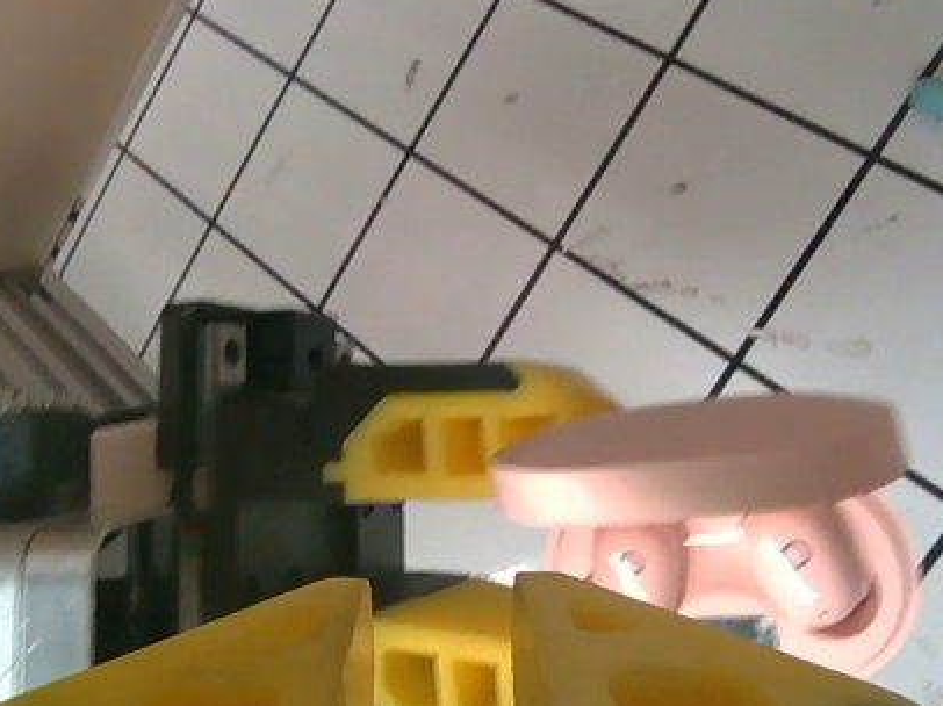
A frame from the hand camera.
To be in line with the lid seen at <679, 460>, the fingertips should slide 3.2 cm right.
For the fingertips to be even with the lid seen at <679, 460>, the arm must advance 3.1 cm.
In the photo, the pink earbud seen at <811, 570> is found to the right of the gripper.
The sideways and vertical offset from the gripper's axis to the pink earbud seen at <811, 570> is 5.7 cm right and 2.9 cm down.
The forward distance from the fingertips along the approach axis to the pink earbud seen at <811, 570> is 3.8 cm.
